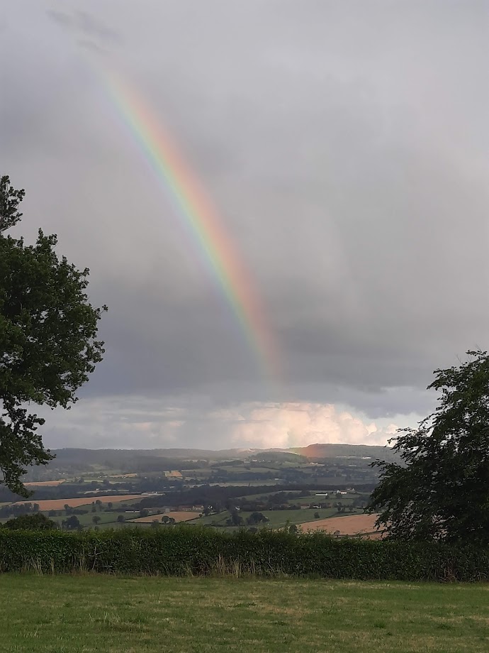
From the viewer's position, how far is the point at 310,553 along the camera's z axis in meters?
24.2

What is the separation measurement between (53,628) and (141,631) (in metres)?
1.85

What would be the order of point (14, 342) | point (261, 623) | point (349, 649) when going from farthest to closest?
point (14, 342), point (261, 623), point (349, 649)

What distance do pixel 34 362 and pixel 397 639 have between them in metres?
21.3

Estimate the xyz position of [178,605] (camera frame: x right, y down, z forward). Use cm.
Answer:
(-183, 775, 1555)

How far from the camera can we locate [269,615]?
571 inches

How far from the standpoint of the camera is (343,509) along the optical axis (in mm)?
70562

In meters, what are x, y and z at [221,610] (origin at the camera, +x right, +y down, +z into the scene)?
(-0.62, 7.62, 15.03)

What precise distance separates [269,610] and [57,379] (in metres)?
17.9

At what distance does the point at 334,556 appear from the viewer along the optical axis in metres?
24.3

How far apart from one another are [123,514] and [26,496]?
141 feet

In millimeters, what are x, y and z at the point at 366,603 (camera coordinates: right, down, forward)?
(3745, 8527, 17203)

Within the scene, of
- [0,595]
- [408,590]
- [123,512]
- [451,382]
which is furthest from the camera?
[123,512]

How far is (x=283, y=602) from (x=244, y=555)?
7.39 meters

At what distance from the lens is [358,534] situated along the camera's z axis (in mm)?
27953

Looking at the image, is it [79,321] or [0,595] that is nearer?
[0,595]

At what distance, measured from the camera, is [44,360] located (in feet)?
91.5

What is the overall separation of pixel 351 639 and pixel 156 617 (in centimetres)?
468

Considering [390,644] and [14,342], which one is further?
[14,342]

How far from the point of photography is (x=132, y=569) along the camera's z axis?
75.0ft

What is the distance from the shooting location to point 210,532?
24.1 m

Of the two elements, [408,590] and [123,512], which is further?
[123,512]

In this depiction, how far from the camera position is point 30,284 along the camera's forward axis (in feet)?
91.5
